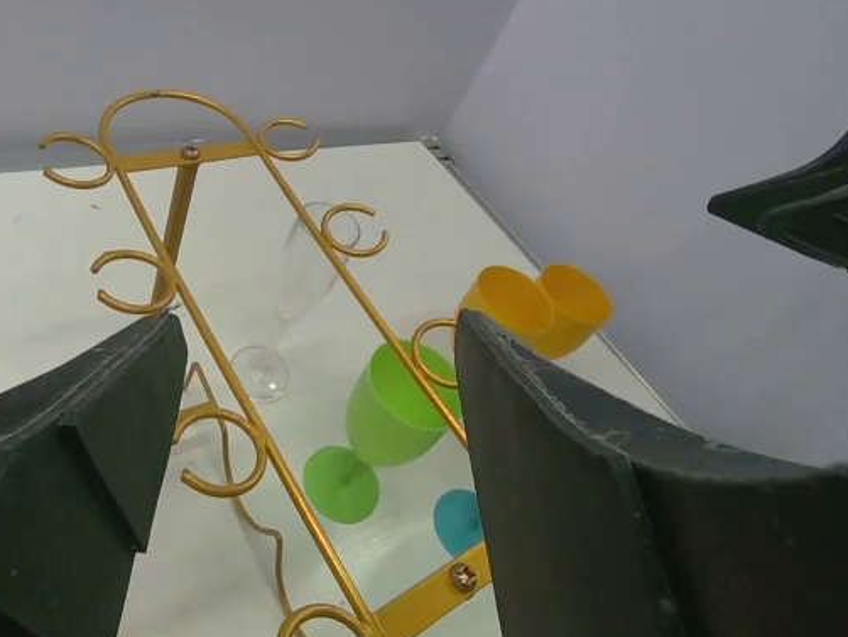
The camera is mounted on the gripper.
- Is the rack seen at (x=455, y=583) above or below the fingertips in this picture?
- Below
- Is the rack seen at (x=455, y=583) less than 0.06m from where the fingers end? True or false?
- False
